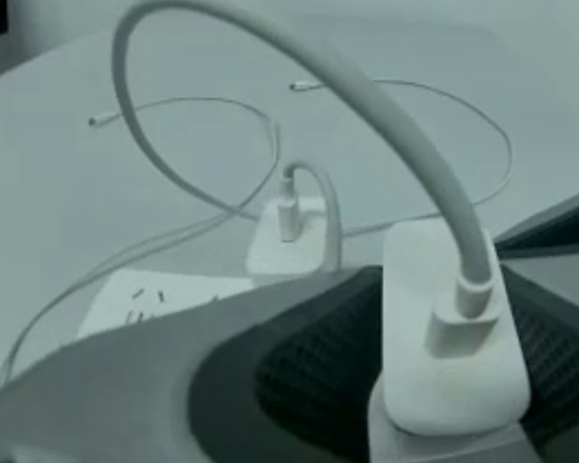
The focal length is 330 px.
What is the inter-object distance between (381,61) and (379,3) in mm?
498

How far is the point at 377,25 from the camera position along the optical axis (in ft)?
2.346

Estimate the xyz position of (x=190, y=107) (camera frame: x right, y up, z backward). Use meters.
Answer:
(-0.131, 0.145, -0.427)

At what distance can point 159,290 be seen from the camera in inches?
8.03

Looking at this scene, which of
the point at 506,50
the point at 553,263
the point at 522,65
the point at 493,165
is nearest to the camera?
the point at 553,263

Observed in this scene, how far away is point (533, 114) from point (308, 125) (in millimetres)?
301

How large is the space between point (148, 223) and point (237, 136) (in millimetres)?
136

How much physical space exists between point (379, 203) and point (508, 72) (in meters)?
0.443

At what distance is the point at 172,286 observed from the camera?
206mm

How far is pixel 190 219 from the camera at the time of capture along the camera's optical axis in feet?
0.937

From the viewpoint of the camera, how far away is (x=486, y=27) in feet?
2.496

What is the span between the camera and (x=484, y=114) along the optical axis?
14.01 inches

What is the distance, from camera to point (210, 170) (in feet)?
1.083

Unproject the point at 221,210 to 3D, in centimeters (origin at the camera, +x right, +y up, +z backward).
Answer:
(-5.4, 1.6, -29.0)

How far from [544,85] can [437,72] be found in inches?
7.66

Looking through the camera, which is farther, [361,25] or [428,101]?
[361,25]

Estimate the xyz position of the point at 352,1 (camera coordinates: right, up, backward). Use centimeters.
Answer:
(14.4, 67.9, -85.1)

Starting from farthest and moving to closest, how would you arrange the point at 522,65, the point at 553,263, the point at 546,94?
the point at 522,65, the point at 546,94, the point at 553,263

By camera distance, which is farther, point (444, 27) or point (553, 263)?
point (444, 27)

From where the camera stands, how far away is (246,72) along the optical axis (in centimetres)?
50.6

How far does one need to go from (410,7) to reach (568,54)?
578mm

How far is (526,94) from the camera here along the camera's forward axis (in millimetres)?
392
